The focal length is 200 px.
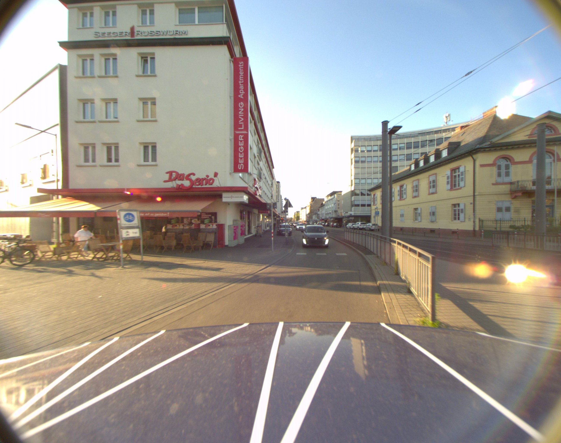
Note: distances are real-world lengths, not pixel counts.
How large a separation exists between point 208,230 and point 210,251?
1415 mm

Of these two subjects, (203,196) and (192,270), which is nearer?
(192,270)

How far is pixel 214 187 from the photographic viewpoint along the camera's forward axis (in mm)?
10614

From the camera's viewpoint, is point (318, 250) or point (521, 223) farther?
point (521, 223)

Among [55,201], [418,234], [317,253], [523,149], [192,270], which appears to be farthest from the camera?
[418,234]

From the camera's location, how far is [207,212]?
487 inches

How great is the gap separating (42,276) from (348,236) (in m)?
15.9

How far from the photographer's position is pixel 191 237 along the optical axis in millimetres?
11955

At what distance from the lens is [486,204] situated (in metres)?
19.7

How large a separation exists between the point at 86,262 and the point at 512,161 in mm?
33596

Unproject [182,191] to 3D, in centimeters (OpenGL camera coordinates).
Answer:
(-539, 174, -1076)

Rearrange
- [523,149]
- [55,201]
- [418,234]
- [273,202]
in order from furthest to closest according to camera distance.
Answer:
[273,202], [418,234], [523,149], [55,201]

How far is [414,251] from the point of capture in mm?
10980

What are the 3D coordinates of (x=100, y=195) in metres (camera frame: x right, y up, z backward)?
(-10.48, 1.63, -11.39)

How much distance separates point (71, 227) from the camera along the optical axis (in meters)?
12.7

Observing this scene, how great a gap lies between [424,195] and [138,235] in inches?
1292

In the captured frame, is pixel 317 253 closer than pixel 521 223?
Yes

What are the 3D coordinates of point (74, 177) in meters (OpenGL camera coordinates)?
(-13.26, 2.95, -12.61)

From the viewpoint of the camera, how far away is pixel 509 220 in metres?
19.1

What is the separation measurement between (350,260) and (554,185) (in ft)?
67.4

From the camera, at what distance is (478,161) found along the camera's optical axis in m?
19.8

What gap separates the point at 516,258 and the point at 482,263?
2696 mm

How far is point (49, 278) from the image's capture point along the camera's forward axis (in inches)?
254
